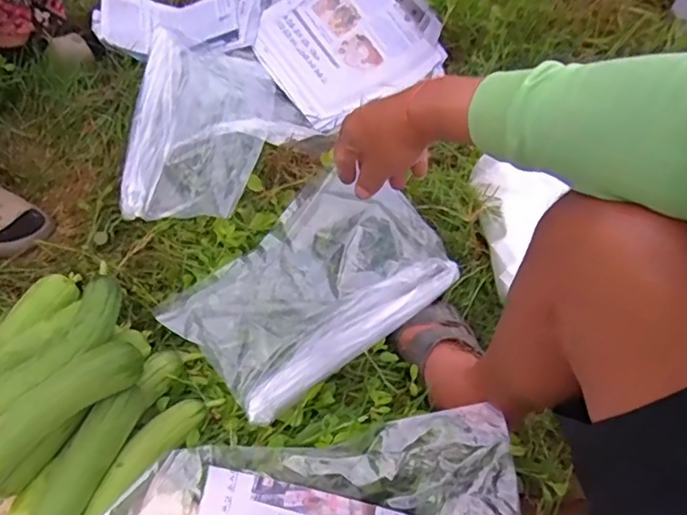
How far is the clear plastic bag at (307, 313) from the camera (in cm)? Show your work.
Edges: (214, 369), (413, 205)
Actual span ≈ 35.9 cm
Apparent span = √((413 - 214)² + (369 - 205)²) = 258 px
Focal length ≈ 580 px
Depth = focal length · actual span / apparent span = 580 · 35.9 / 258 = 80.7 cm
